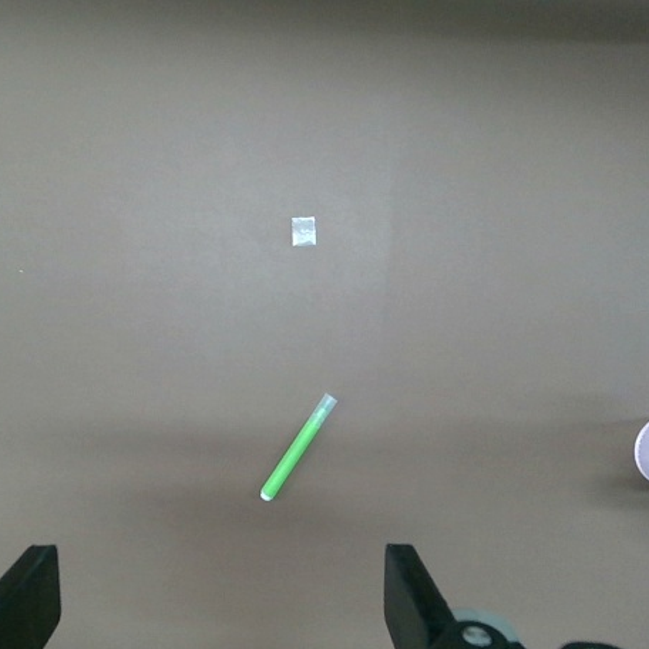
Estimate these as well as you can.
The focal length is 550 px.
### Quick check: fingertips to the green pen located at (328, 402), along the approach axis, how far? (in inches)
16.7 in or so.

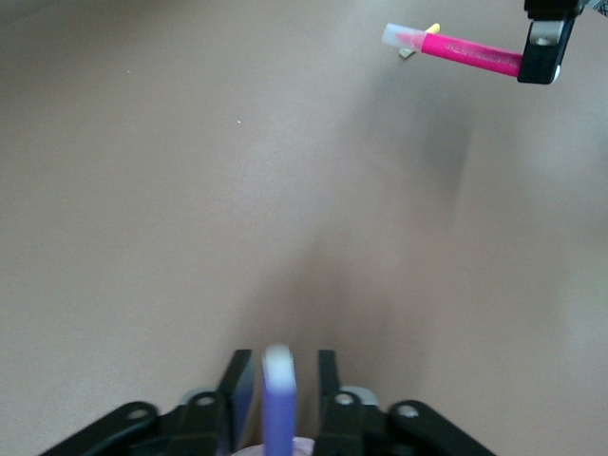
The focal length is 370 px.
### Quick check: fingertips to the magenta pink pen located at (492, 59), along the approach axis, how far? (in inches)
6.9 in or so.

